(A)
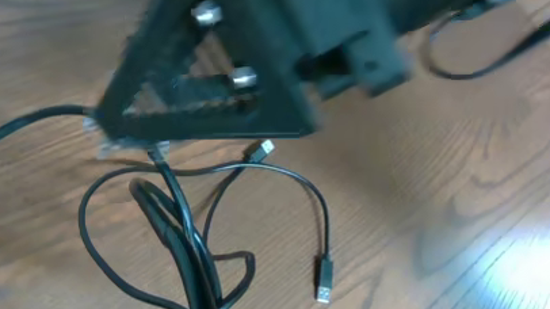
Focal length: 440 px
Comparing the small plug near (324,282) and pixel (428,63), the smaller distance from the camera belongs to the small plug near (324,282).
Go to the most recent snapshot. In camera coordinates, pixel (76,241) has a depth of 33.1 centimetres.
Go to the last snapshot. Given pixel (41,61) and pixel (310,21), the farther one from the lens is pixel (41,61).
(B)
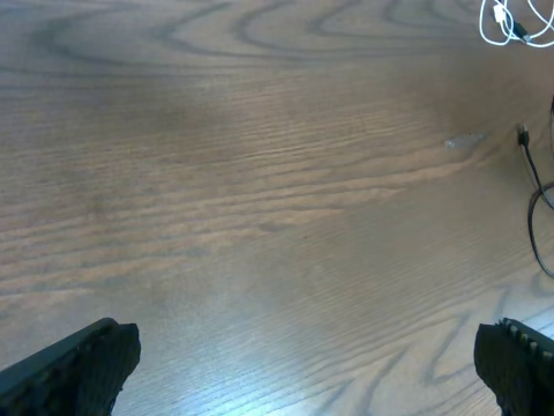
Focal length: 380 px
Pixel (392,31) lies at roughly 54.8 centimetres from the camera.
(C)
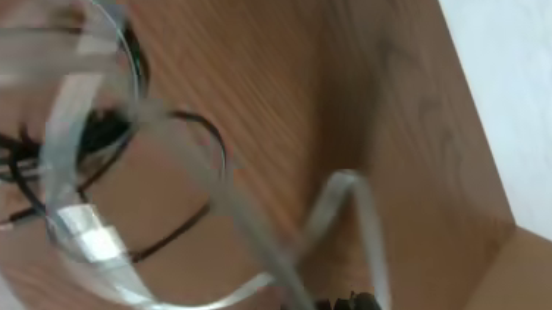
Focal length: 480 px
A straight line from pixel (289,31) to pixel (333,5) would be 6.1 centimetres long.
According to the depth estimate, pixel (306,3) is 46.6 centimetres from the camera.
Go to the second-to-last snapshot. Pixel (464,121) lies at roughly 55.2 centimetres from the camera.
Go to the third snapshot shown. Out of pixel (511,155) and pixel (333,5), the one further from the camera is pixel (511,155).
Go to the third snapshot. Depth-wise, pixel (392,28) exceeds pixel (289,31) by 8.9 centimetres.
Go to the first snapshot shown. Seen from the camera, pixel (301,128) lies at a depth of 13.4 centimetres.
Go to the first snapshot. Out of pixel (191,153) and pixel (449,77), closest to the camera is pixel (191,153).
